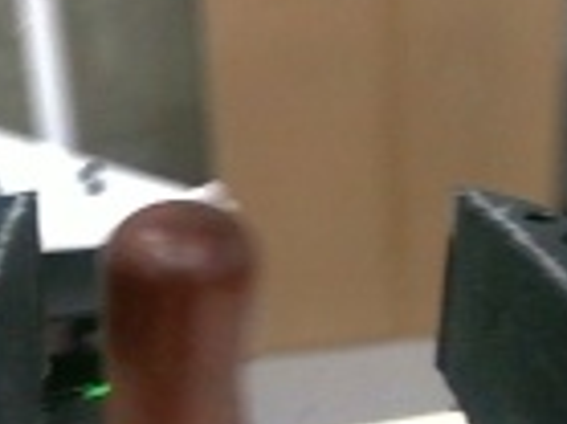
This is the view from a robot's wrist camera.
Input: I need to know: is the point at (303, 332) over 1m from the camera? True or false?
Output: True
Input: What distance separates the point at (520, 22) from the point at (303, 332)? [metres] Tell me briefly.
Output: approx 0.81m
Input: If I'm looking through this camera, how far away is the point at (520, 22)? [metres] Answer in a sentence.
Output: The camera is 1.94m from the point at (520, 22).
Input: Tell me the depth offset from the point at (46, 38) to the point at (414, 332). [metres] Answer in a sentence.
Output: The gap is 0.38m.
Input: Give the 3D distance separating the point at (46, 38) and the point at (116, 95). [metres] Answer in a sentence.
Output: It comes to 0.85m.
